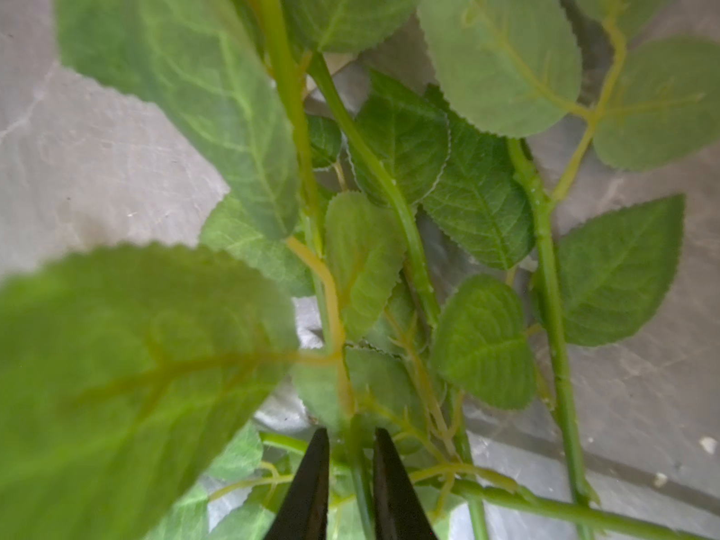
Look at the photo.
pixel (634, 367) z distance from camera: 10 cm
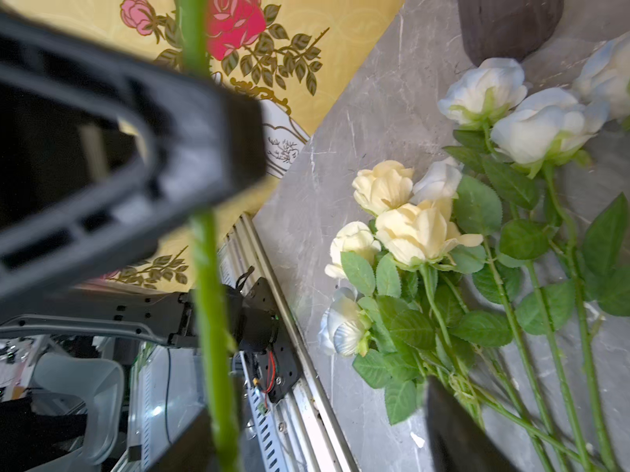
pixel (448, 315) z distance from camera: 25 cm
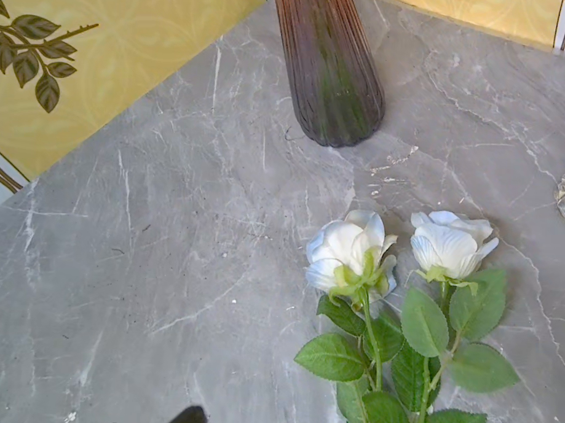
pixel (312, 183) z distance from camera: 46 cm
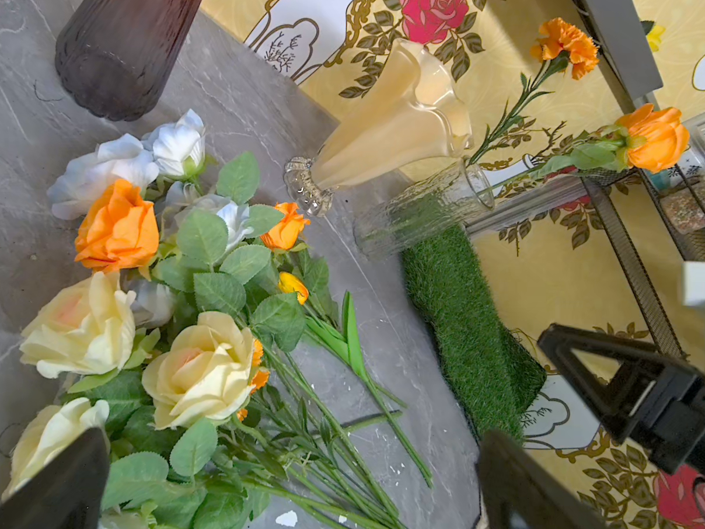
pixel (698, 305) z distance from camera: 33 cm
